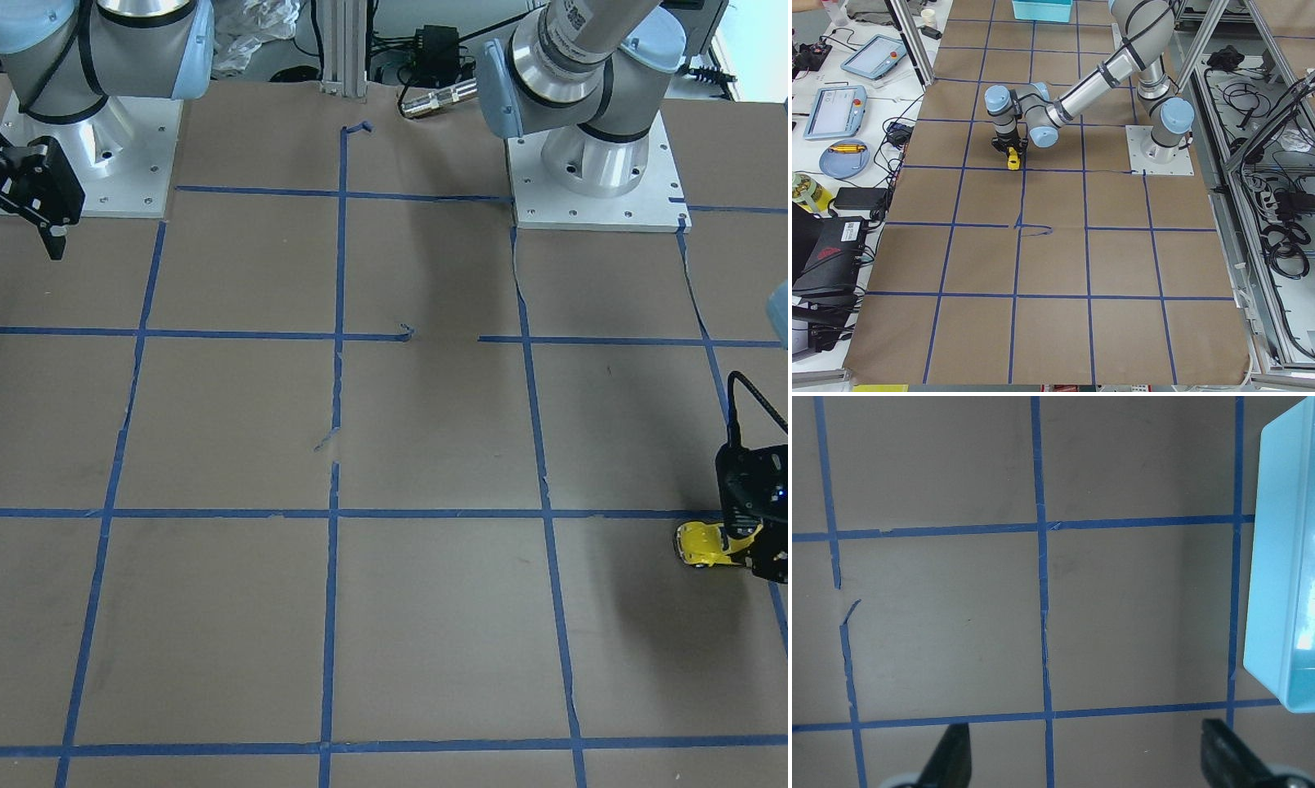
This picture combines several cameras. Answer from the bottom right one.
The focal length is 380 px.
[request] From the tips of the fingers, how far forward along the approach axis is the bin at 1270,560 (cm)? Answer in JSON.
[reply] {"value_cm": 27.2}
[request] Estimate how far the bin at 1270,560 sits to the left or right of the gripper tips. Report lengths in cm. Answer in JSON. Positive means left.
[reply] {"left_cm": -22.7}
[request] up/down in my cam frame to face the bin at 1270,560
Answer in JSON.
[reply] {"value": "up"}
